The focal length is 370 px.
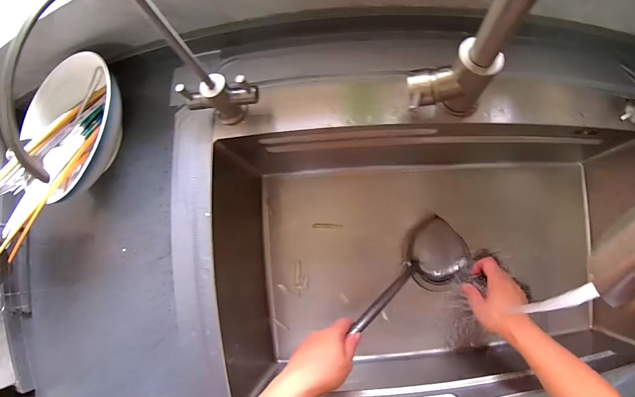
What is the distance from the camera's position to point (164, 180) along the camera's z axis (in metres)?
0.464

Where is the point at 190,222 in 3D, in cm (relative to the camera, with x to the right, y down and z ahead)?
(-16.4, 2.7, 44.8)

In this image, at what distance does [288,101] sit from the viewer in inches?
19.52

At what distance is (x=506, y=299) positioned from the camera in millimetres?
446

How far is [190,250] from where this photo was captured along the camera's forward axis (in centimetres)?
44.4

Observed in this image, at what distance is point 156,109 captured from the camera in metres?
0.485

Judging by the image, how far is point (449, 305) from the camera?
0.584 meters

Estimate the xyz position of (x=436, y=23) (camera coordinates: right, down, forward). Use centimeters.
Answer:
(13.9, -23.1, 42.0)

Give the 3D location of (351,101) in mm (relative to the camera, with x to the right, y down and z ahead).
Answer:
(41, -128, 474)

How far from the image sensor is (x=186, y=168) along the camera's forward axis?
18.08 inches

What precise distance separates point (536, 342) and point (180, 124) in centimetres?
54.5

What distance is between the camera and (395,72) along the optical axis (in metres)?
0.448

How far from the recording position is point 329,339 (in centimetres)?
41.3
